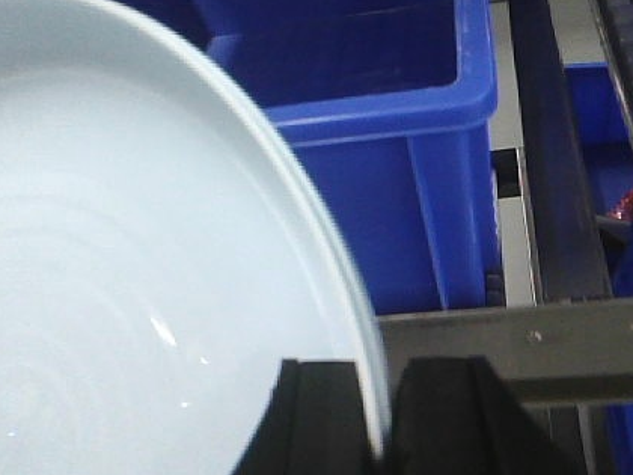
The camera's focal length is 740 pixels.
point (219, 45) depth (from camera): 826 millimeters
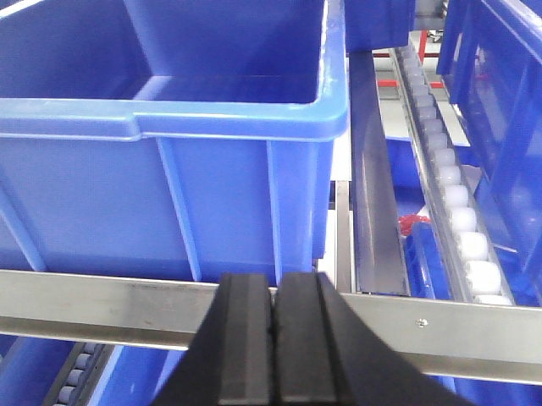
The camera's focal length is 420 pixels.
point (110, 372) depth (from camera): 722 millimeters
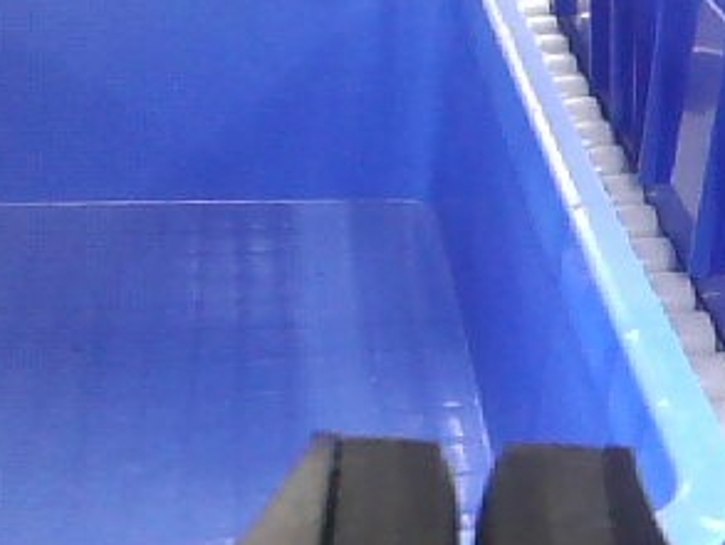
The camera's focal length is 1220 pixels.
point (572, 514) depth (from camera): 107 millimeters
